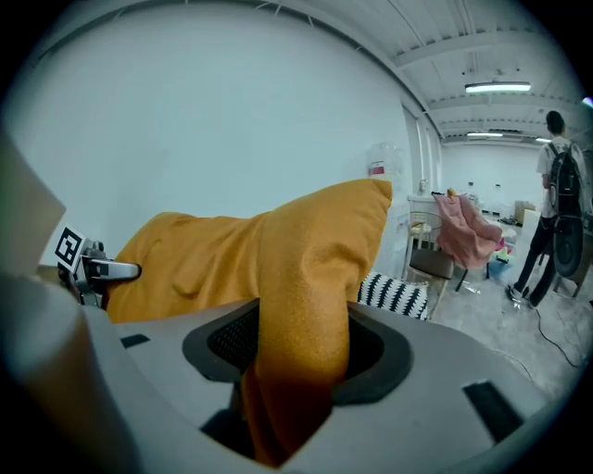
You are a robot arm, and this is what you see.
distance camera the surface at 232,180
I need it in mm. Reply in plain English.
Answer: The surface at 232,180 sits 625 millimeters from the camera.
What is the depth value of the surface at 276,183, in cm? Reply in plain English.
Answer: The surface at 276,183 is at a depth of 73.9 centimeters.
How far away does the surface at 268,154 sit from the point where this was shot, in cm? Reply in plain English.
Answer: From the lens, the surface at 268,154 is about 68.3 centimeters away.
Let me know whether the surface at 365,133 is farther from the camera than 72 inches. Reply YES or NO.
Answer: NO
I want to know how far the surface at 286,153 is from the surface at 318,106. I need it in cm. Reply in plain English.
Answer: Straight-line distance, the surface at 286,153 to the surface at 318,106: 47.2 centimeters.
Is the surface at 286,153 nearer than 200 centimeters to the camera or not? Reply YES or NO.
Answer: YES
